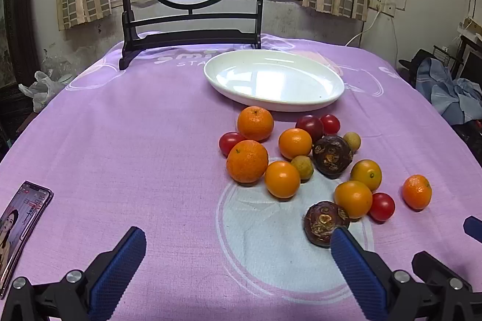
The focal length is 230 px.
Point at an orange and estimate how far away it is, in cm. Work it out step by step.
Pixel: (248, 161)
Edge pixels: (237, 181), (257, 142)
Span in the image = √((257 − 237)² + (181 − 142)²) = 44 px
True span ≈ 4.4 cm
Distance from the camera = focal length × true span ÷ span in the image = 230 × 4.4 ÷ 44 = 23.0 cm
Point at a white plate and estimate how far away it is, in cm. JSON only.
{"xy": [280, 81], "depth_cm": 40.2}
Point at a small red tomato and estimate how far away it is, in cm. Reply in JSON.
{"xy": [382, 203], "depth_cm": 19.1}
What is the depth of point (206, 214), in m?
0.21
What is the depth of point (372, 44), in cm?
100.8
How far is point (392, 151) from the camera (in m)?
0.28
